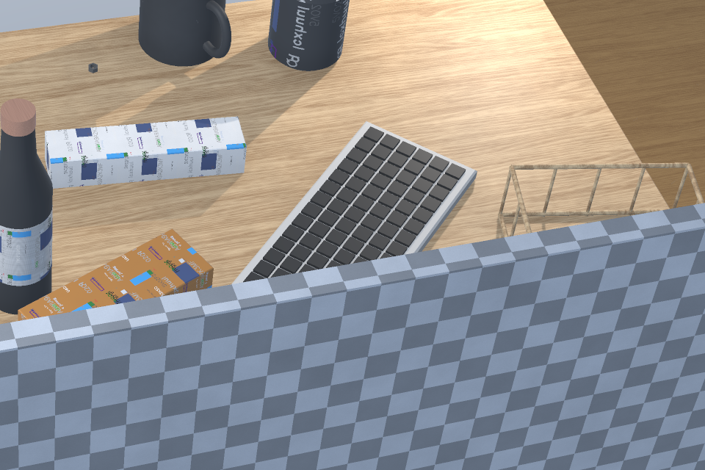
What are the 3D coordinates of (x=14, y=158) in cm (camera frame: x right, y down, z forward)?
(-29.3, -6.7, 170.6)

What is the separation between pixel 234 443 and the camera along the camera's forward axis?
50.82 inches

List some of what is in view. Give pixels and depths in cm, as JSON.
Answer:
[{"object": "box", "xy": [145, 152], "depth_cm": 194.6}]

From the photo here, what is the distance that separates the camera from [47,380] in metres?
1.181

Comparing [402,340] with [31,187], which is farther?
[31,187]

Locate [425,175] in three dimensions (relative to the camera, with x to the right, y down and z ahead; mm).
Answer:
(74, -60, 2000)

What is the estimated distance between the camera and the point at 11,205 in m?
1.730

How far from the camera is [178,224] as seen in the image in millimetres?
1936

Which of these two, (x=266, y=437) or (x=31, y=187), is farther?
(x=31, y=187)

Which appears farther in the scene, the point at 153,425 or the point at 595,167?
the point at 595,167

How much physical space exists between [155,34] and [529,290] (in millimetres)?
898

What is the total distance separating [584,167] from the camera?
6.420ft

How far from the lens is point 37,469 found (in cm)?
124.1

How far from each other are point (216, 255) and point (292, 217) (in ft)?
0.286

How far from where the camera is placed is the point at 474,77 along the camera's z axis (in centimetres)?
214.0

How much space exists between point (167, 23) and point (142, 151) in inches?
7.00

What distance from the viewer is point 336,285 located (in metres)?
1.214

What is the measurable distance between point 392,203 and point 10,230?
408 mm
